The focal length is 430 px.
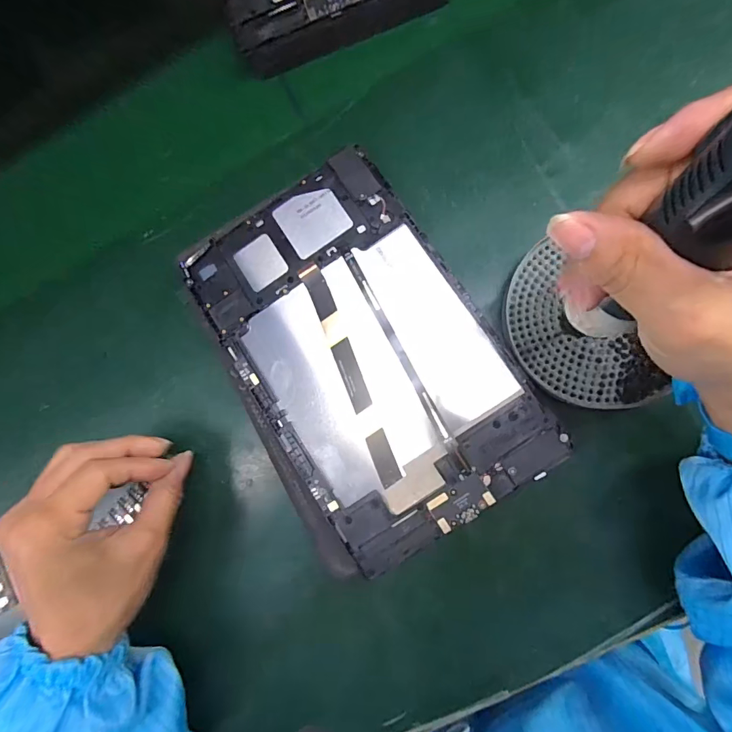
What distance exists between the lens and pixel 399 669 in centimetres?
27.2

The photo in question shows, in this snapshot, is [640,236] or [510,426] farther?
[510,426]

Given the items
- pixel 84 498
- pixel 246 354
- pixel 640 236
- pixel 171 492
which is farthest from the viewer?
pixel 246 354

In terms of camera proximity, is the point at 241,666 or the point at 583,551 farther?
the point at 241,666

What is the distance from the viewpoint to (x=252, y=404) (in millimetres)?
287

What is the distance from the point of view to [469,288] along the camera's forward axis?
28.4 cm

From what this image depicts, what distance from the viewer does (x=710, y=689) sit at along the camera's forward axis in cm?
24.6

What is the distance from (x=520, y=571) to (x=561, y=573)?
0.024 metres

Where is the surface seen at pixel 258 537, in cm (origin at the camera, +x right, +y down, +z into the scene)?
(-7.2, 11.6, 29.3)

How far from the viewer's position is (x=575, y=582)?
26.3 centimetres

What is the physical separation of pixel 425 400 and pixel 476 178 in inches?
6.09

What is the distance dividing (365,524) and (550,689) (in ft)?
0.546

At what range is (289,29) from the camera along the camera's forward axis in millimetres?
305

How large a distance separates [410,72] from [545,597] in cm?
36.1

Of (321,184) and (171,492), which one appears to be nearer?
(171,492)

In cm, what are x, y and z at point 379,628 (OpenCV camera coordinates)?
(0.8, 16.6, 27.4)

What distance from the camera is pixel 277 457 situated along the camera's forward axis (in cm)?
28.3

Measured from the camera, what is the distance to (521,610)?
0.269m

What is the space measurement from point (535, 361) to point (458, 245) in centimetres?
9.1

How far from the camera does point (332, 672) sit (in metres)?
0.282

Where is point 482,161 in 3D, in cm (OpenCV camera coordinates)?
(7.8, -13.8, 29.3)

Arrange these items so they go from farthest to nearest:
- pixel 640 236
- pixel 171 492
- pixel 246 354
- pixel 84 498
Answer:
1. pixel 246 354
2. pixel 171 492
3. pixel 84 498
4. pixel 640 236

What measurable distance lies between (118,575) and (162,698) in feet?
0.296
